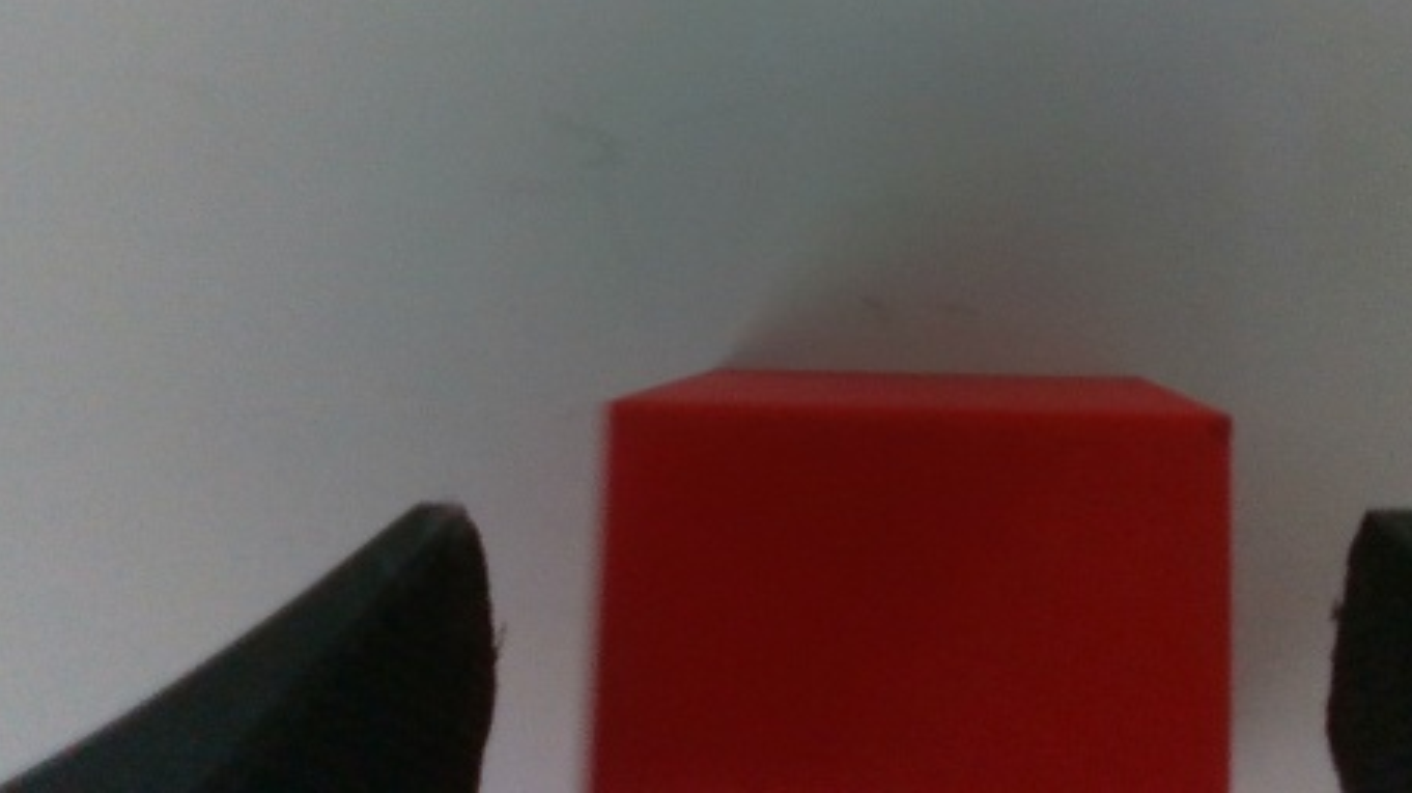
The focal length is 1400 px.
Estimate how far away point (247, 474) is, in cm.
16.7
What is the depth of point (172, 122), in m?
0.168
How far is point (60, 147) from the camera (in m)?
0.168
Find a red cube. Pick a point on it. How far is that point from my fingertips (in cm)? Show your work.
Where the fingertips would meet: pixel (915, 605), depth ≈ 11.9 cm
Red cube: pixel (915, 555), depth ≈ 11.4 cm
Ahead = object depth - fingertip depth = 11.4 - 11.9 = -0.5 cm
Right of the fingertips ≈ 0.0 cm
Down from the fingertips ≈ -0.5 cm
Straight-line distance = √(ahead² + right² + down²) = √((-0.5)² + 0.0² + (-0.5)²) = 0.7 cm
